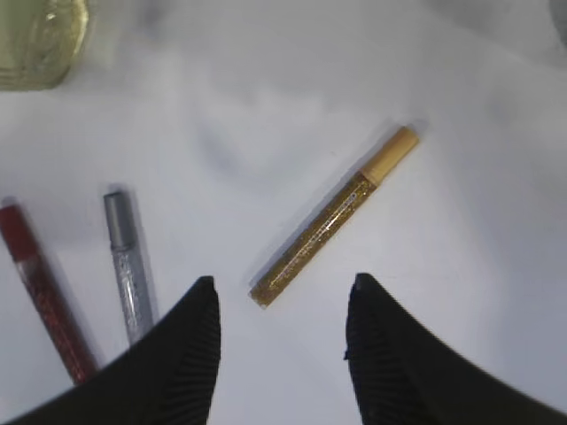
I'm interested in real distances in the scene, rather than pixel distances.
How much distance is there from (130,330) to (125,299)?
22 millimetres

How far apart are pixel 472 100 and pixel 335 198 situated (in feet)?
0.282

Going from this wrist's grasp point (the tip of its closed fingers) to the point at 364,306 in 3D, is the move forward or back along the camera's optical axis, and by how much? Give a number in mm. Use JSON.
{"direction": "back", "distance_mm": 23}

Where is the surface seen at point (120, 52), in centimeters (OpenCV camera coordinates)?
(-9.2, -8.0, 24.5)

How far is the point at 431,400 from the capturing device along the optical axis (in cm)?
6.4

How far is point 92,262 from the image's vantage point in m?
0.277

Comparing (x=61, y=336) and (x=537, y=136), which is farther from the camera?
(x=61, y=336)

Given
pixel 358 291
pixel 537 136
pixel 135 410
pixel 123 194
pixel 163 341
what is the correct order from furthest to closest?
1. pixel 123 194
2. pixel 537 136
3. pixel 358 291
4. pixel 163 341
5. pixel 135 410

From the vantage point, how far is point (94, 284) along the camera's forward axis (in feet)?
0.918

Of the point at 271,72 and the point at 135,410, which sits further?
the point at 271,72

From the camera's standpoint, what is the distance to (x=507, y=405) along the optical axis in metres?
0.063

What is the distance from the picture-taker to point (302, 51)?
0.756 ft

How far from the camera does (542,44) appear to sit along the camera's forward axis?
0.698 feet

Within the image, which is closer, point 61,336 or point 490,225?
point 490,225

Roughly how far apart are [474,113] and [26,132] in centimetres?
25.6

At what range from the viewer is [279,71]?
23.4 centimetres

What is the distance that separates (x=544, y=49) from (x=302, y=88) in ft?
0.392

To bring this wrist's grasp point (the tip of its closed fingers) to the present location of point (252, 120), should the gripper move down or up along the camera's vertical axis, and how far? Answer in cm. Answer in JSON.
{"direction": "up", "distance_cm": 6.7}

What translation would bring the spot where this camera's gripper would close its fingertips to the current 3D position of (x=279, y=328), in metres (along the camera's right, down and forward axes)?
(-0.002, 0.057, 0.147)

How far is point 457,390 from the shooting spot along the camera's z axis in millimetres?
67

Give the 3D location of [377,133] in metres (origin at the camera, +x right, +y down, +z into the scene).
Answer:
(0.050, -0.033, 0.233)

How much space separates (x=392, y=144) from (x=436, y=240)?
60 mm

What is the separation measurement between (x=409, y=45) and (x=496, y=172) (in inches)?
3.14

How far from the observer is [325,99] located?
23.4 cm

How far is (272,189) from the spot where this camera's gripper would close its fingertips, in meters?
0.131

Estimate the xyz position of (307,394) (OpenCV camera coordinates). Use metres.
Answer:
(0.014, 0.126, 0.276)

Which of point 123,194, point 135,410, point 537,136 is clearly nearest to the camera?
point 135,410
